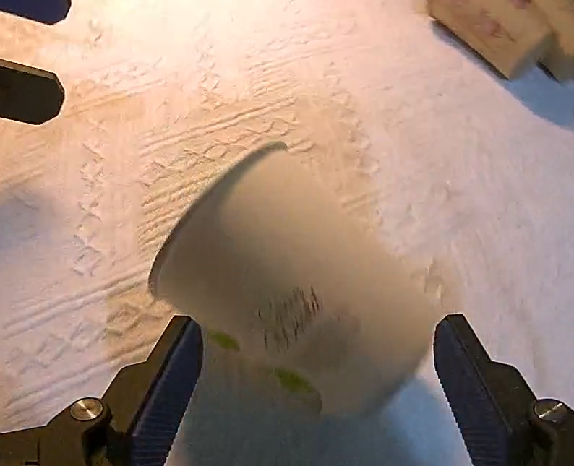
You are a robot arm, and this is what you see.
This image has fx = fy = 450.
Query: Tell me if the cup at pixel <296, 282> is nearer to the camera than 30 centimetres. Reply YES or NO.
Result: YES
Query: How far is the spot at pixel <130, 295> from me, looking through this camera?
Result: 17.8 centimetres
Query: Let me know the depth of the spot at pixel <24, 127>.
Result: 21.1 centimetres
